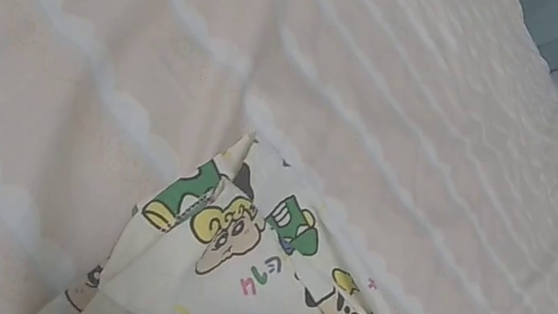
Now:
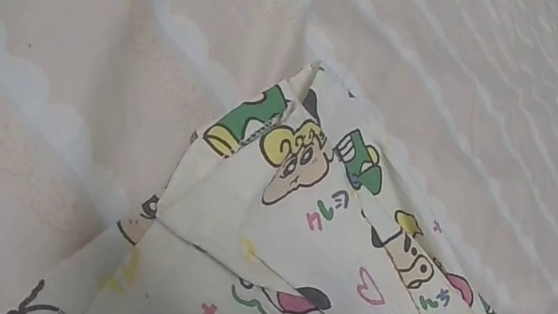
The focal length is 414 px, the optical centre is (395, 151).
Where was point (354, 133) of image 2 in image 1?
[289, 199]
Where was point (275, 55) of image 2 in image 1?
[213, 128]
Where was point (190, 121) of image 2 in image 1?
[132, 194]
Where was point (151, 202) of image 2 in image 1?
[95, 272]
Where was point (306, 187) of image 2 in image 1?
[239, 256]
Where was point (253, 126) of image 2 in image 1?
[188, 201]
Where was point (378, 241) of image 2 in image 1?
[311, 301]
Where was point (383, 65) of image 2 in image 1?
[322, 128]
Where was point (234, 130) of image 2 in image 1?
[171, 205]
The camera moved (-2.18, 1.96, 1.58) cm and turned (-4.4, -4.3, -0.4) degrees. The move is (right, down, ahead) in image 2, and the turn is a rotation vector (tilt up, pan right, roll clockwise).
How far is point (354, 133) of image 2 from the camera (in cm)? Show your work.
Match in image 1: (289, 199)
Lens distortion: small
With the camera's turn undone = (289, 199) rotated by (4.4, 4.3, 0.4) degrees = (322, 166)
Shift in y = 166 − 133 = 33 px
Pixels from centre = 166 − 151 = 15 px
Depth = (focal length × move down − pixels from centre × move ahead) / shift = (414 × 1.96 − 15 × 1.58) / 33 = (811.44 − 23.7) / 33 = 787.74 / 33 = 23.9 cm
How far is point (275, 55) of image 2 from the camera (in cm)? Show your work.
Match in image 1: (213, 128)
Lens distortion: too large to triangulate
Estimated depth ≈ 21.5 cm
